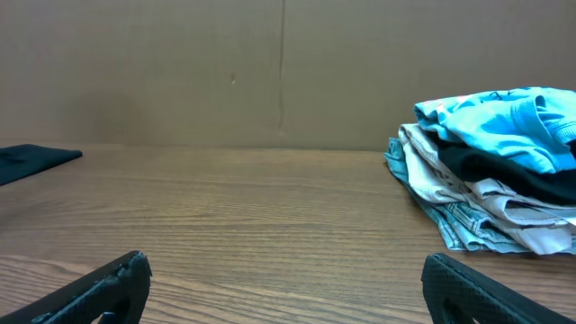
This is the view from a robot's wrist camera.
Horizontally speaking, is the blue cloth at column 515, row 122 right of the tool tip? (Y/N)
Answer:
Y
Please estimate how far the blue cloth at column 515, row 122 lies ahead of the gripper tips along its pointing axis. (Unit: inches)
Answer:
8.8
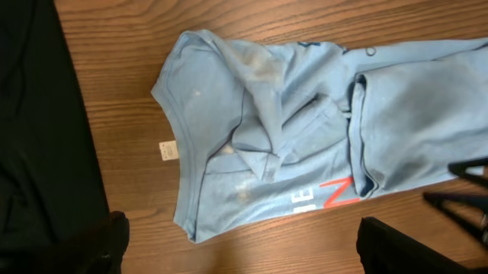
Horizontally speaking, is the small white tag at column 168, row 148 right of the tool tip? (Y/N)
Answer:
N
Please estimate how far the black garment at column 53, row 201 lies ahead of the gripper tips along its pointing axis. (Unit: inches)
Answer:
7.4
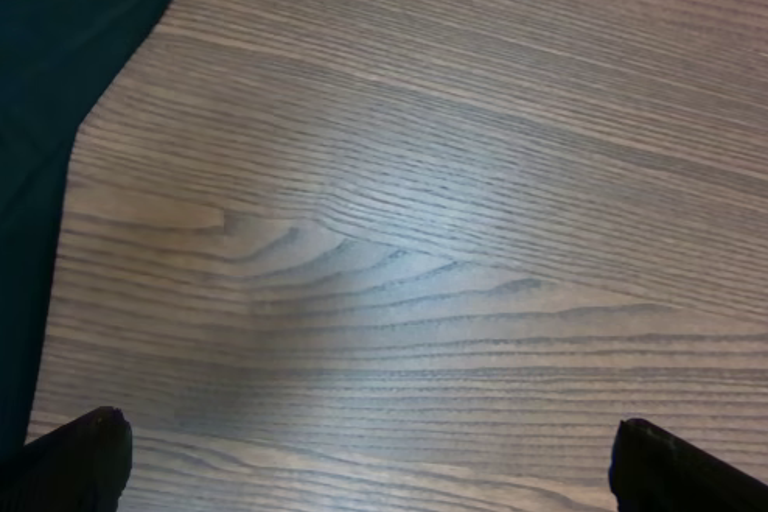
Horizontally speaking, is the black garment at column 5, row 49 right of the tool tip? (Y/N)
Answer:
N
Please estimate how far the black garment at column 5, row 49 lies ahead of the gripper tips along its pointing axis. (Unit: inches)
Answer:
7.7
